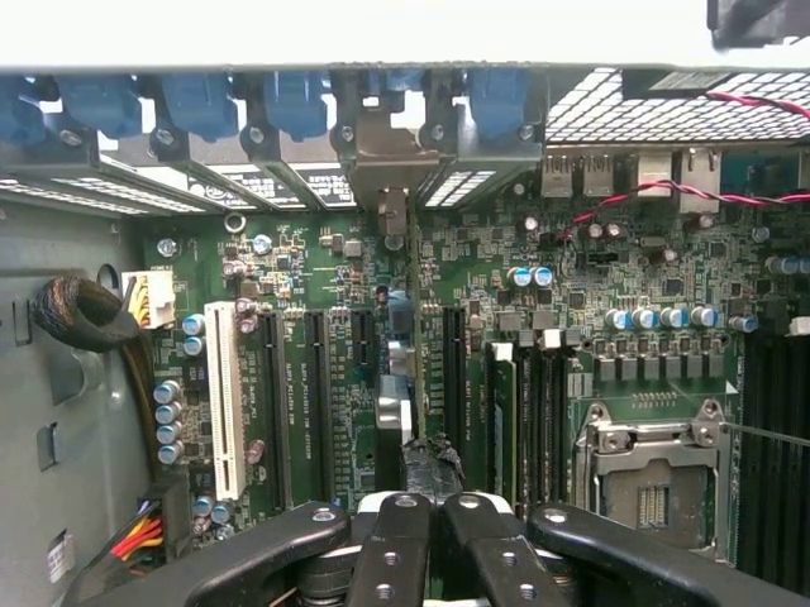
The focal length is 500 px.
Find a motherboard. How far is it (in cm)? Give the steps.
Position in the image: (566, 353)
Opposite edges: (156, 353), (743, 371)
Apparent size = √((743 − 156)² + (371 − 353)²) = 587 px
Physical size ≈ 27.3 cm
Depth = focal length × physical size ÷ apparent size = 500 × 27.3 ÷ 587 = 23.3 cm
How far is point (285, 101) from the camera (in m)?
0.100
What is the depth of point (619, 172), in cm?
21.1
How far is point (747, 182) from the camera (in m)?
0.224
